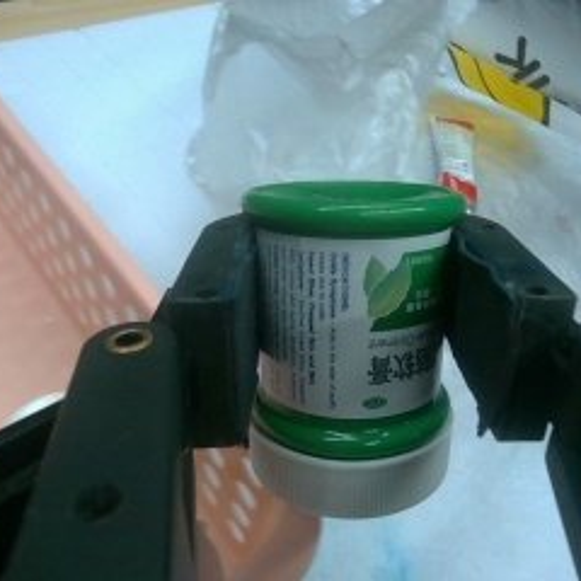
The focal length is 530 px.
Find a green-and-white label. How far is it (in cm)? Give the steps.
Pixel: (352, 291)
Edges: (353, 240), (353, 417)
Span in the image = 417 − 240 = 177 px
True span ≈ 3.2 cm
Depth = focal length × true span ÷ span in the image = 530 × 3.2 ÷ 177 = 9.6 cm
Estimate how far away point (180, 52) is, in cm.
38.8
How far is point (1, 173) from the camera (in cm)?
21.3
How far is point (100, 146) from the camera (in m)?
0.31
